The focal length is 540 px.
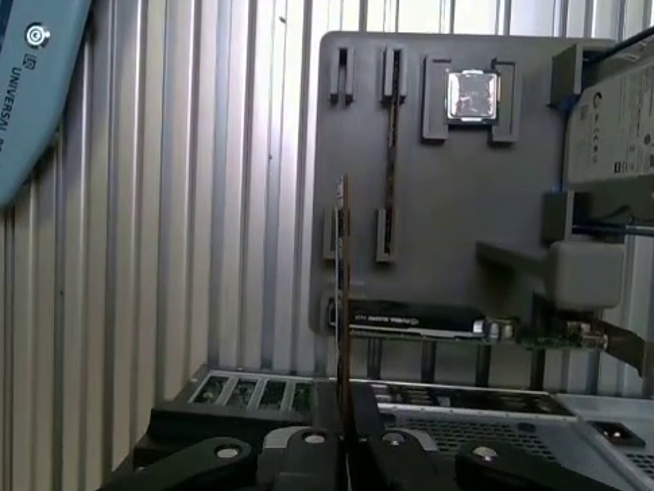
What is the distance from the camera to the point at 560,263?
24.4 centimetres

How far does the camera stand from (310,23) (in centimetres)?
37.4

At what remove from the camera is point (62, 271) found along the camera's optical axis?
0.392 metres

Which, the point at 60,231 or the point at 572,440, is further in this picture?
the point at 60,231

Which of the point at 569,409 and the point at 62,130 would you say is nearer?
the point at 569,409

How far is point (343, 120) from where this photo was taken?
1.227ft

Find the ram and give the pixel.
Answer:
(343,297)

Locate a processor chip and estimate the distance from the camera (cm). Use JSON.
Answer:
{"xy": [471, 95], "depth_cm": 36.0}

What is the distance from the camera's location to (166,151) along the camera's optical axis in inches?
15.03

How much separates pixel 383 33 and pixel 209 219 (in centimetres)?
18.0

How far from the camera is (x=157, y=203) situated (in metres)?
0.383

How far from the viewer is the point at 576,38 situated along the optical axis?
36.9 cm

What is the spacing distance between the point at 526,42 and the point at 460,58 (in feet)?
0.153

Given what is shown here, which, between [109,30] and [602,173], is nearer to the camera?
[602,173]

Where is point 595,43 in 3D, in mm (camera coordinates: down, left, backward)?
(-125, -167, -333)

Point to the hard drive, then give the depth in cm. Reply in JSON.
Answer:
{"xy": [646, 127], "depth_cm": 27.9}

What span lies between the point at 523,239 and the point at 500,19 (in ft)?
0.507

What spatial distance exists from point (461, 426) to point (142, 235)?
0.828 feet

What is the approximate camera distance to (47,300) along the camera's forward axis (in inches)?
15.36

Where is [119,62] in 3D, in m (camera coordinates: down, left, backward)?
(-0.133, 0.151, -0.378)
